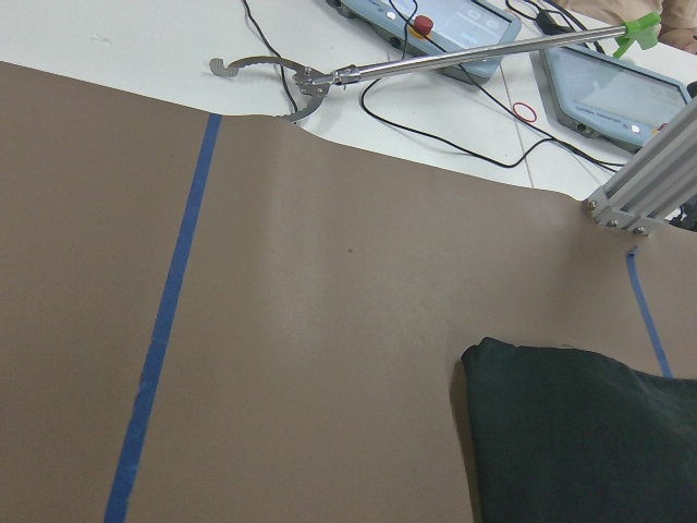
How far from the camera would you say the shirt seen at column 577, row 437 is?
Roughly 34.4 centimeters from the viewpoint.
From the camera, how far is the spot at column 597, row 94?
I'd estimate 82.8 centimeters.
Depth to the spot at column 236, row 502, please.
The camera is 27.2 centimeters from the spot at column 236, row 502.
